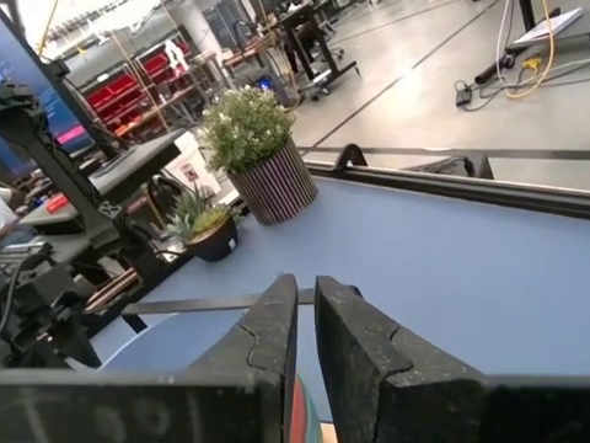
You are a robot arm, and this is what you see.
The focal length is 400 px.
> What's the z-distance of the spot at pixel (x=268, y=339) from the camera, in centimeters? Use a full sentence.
The distance from the camera to the spot at pixel (x=268, y=339) is 6.9 cm.
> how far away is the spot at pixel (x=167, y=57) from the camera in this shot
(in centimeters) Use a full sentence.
The range from the camera to the spot at pixel (x=167, y=57) is 465.6 cm.
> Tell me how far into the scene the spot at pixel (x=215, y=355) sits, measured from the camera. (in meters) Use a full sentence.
Along the camera's viewing axis, the spot at pixel (x=215, y=355) is 0.063 m out.
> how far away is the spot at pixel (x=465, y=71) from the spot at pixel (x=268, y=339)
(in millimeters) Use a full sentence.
The distance from the spot at pixel (x=268, y=339) to the spot at pixel (x=465, y=71) is 3773 mm.
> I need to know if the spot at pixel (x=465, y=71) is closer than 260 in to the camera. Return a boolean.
True
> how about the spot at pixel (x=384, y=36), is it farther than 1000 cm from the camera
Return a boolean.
False
